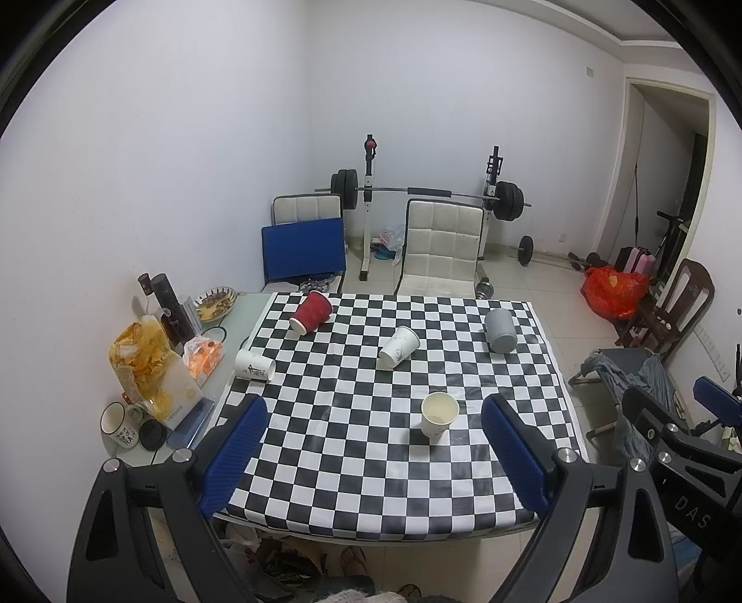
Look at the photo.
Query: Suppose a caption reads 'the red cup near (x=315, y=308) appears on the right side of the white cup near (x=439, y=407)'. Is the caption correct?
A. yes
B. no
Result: B.
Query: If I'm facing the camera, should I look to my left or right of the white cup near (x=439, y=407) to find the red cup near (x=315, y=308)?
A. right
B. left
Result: A.
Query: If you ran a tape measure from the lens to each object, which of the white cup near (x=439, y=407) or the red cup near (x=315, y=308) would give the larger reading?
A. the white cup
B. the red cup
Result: B.
